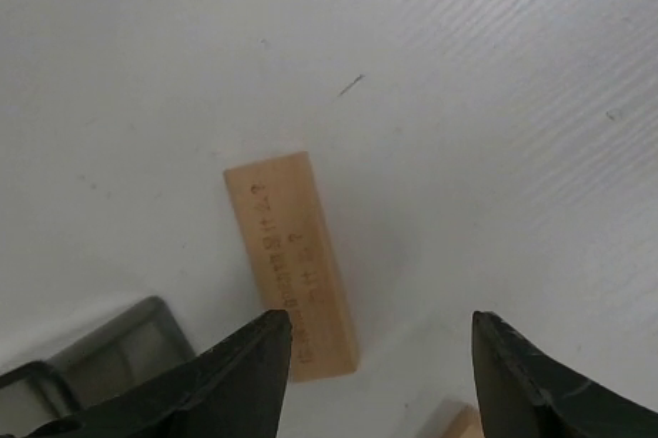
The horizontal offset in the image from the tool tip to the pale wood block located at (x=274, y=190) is 0.032 metres to the left.
